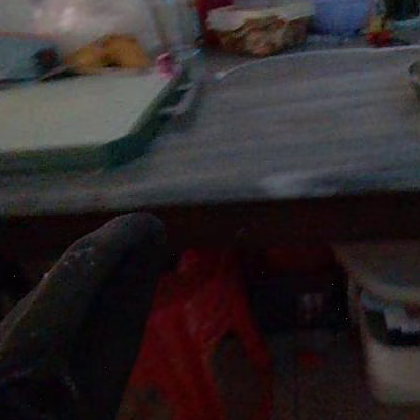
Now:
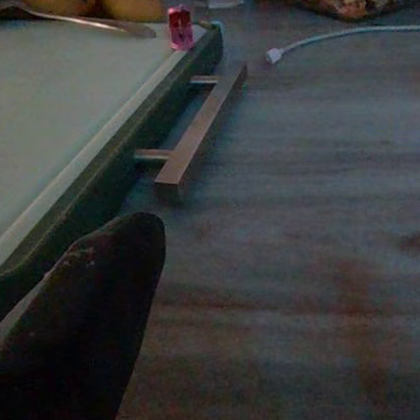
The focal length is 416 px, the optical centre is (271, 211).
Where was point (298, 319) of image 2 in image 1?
[235, 140]
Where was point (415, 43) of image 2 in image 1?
[297, 61]
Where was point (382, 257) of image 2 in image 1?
[267, 125]
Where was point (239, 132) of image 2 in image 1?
[206, 104]
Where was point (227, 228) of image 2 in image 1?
[206, 127]
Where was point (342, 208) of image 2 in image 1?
[252, 117]
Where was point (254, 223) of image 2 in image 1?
[217, 125]
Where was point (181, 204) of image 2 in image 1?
[186, 125]
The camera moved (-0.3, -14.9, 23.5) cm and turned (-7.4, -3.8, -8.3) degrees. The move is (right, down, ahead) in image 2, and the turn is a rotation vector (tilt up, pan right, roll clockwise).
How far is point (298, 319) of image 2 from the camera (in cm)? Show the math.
Match in image 1: (235, 140)
Lens distortion: small
With the camera's turn undone = (235, 140) rotated by (7.4, 3.8, 8.3) degrees = (277, 81)
Parallax in y = 81 - 319 = -238 px
Pixels from centre = 81 - 211 = -130 px
Depth = (focal length * move down - pixels from centre * move ahead) / parallax = (416 * (-14.9) - (-130) * 23.5) / (-238) = (-6198.4 - (-3055)) / (-238) = -3143.4 / (-238) = 13.2 cm
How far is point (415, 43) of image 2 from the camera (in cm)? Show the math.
Match in image 1: (297, 61)
Lens distortion: small
With the camera's turn undone = (297, 61) rotated by (7.4, 3.8, 8.3) degrees = (354, 3)
Parallax in x = 354 - 415 = -61 px
Pixels from centre = 354 - 271 = 83 px
Depth = (focal length * move right - pixels from centre * move ahead) / parallax = (416 * (-0.3) - 83 * 23.5) / (-61) = (-124.8 - 1950.5) / (-61) = -2075.3 / (-61) = 34.0 cm
